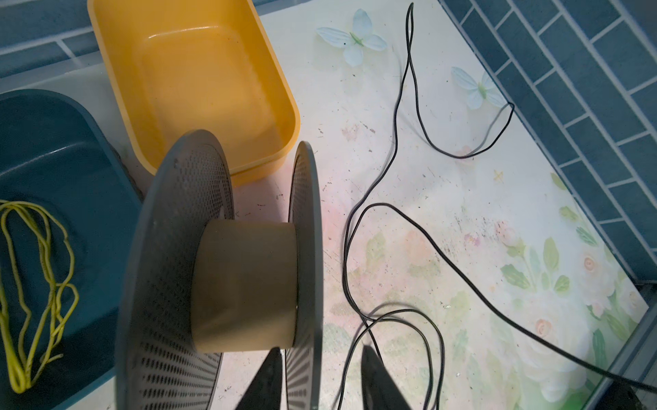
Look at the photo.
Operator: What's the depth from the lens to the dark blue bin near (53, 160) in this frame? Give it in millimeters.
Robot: about 250 millimeters
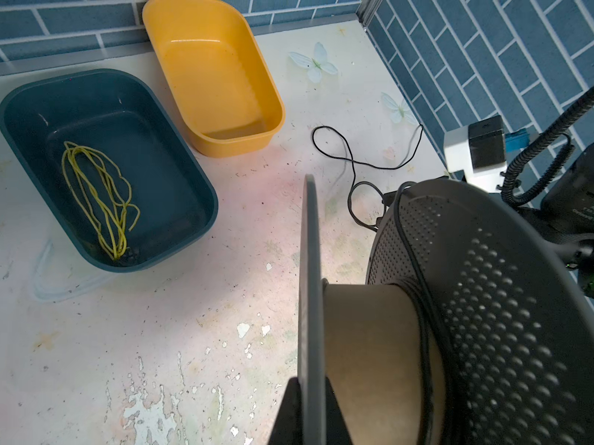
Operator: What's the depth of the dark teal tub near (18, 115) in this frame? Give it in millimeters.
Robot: about 320 millimeters
